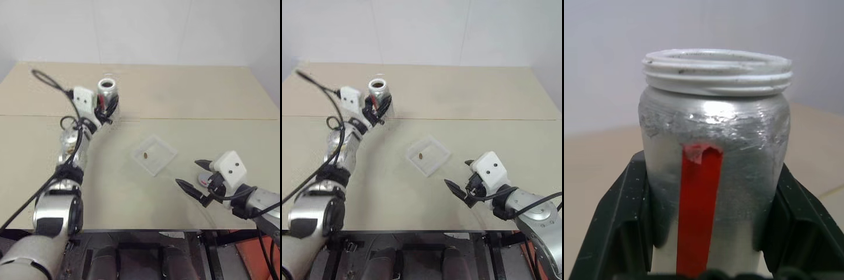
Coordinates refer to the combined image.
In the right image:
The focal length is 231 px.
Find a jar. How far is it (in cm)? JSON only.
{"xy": [715, 146], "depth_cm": 5.5}
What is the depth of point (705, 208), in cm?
6.1
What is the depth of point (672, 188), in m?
0.062
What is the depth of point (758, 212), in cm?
6.4
